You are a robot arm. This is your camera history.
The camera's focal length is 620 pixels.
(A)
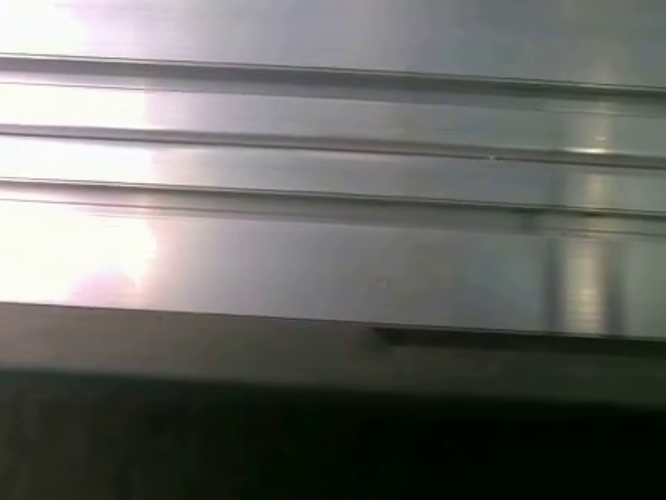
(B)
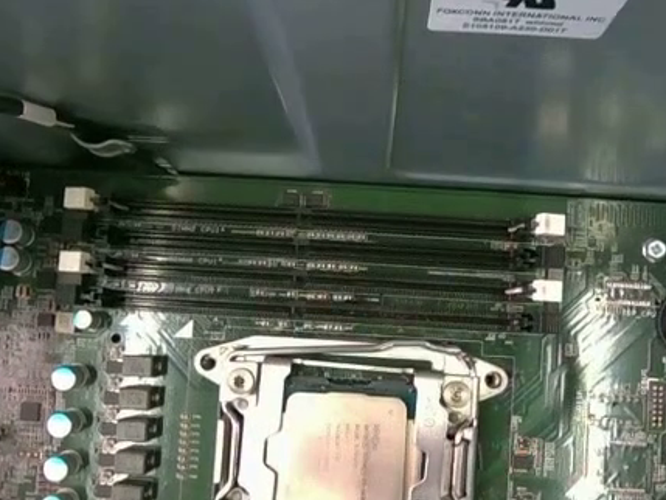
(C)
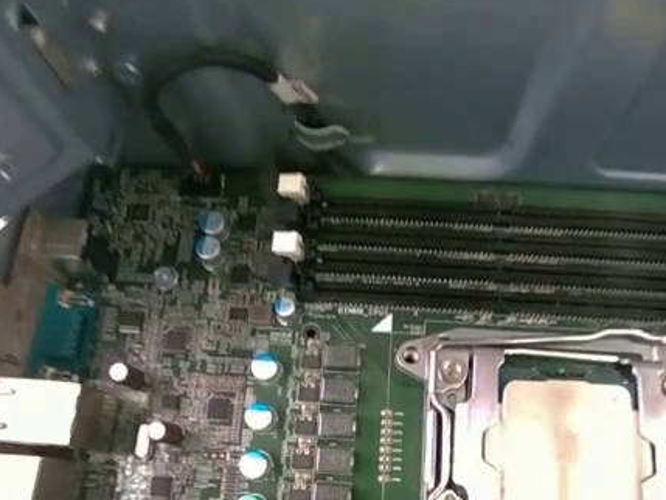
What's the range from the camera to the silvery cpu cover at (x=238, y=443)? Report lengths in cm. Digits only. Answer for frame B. 19.5
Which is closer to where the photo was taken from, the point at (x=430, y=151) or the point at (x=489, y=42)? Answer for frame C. point at (x=489, y=42)
